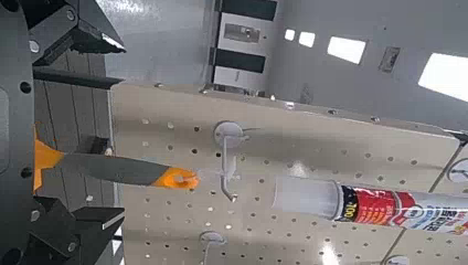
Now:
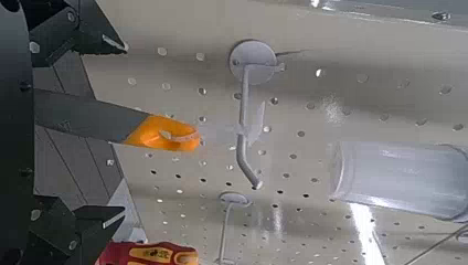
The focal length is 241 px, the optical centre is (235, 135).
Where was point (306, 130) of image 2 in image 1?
[264, 178]
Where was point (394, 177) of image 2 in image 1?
[302, 195]
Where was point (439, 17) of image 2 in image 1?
[331, 112]
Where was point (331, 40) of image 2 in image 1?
[274, 123]
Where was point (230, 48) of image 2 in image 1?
[214, 125]
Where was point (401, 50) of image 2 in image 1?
[313, 129]
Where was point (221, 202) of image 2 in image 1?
[201, 242]
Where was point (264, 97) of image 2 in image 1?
[236, 156]
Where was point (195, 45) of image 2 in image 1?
[193, 123]
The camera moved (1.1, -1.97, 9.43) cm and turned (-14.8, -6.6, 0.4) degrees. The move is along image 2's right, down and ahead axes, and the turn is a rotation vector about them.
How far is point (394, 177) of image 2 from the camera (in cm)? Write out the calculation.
In image 1: (302, 195)
Lens distortion: small
Without the rotation = (302, 195) rotated by (14.8, 6.6, -0.4) degrees = (331, 132)
Parallax in x = 331 - 394 = -63 px
Pixels from centre = 331 - 235 = 96 px
Depth = (focal length * move right - pixels from centre * move ahead) / parallax = (241 * 1.1 - 96 * 9.43) / (-63) = (265.1 - 905.28) / (-63) = -640.18 / (-63) = 10.2 cm
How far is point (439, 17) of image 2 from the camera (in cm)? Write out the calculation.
In image 1: (331, 112)
Lens distortion: small
Without the rotation = (331, 112) rotated by (14.8, 6.6, -0.4) degrees = (372, 42)
Parallax in x = 372 - 439 = -67 px
Pixels from centre = 372 - 235 = 137 px
Depth = (focal length * move right - pixels from centre * move ahead) / parallax = (241 * 1.1 - 137 * 9.43) / (-67) = (265.1 - 1291.91) / (-67) = -1026.81 / (-67) = 15.3 cm
